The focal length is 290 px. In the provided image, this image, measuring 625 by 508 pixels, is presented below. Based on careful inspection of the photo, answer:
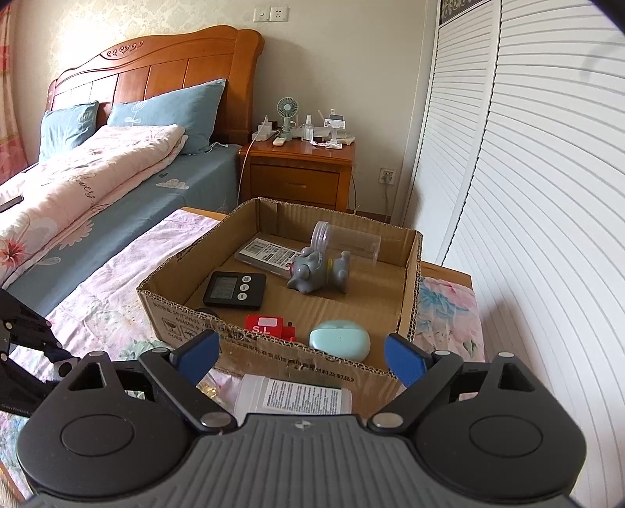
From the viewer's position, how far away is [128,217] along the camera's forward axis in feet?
2.29

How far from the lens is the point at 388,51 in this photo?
107.6 centimetres

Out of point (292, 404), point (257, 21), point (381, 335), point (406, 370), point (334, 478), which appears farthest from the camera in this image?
point (257, 21)

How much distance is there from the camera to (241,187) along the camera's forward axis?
4.028 ft

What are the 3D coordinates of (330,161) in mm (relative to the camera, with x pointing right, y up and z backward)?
(107, 420, -1091)

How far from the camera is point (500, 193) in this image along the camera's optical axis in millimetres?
479

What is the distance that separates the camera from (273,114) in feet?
4.40

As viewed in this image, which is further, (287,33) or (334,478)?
(287,33)

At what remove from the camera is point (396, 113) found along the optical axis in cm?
126.2

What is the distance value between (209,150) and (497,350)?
4.096 ft

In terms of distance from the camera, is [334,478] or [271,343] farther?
[271,343]

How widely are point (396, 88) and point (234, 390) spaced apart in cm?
146.5

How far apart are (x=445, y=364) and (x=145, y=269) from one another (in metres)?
0.42

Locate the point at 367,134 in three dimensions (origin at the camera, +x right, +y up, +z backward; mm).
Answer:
(332, 689, -1356)

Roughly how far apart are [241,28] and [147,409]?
64.86 inches

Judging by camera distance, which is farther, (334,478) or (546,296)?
(546,296)

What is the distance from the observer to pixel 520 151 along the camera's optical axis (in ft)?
1.29

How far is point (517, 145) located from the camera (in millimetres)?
402

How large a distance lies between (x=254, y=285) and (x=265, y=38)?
1411 mm

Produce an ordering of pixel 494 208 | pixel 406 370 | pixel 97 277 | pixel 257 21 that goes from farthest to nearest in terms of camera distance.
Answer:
pixel 257 21 > pixel 494 208 > pixel 97 277 > pixel 406 370

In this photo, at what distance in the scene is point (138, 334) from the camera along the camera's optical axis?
11.71 inches

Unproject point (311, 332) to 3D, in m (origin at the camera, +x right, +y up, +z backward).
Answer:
(0.009, -0.066, -0.301)

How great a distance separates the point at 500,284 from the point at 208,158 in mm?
1103
